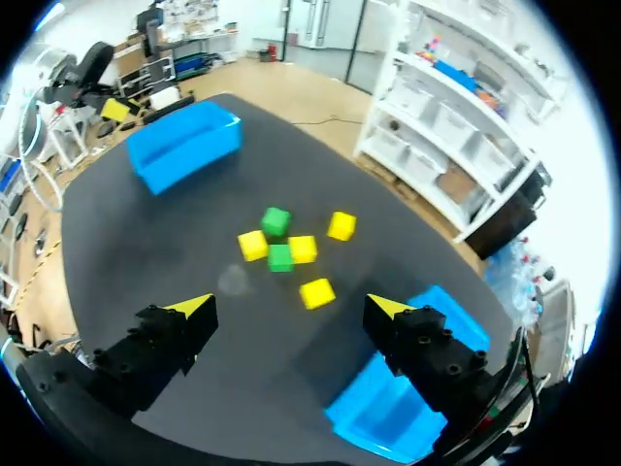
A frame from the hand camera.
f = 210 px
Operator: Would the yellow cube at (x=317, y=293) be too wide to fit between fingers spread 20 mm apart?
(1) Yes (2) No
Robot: (1)
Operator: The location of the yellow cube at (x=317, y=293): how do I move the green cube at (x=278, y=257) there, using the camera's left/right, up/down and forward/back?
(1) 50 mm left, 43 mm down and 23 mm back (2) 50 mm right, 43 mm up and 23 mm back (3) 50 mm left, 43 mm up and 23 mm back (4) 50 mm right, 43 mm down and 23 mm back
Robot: (4)
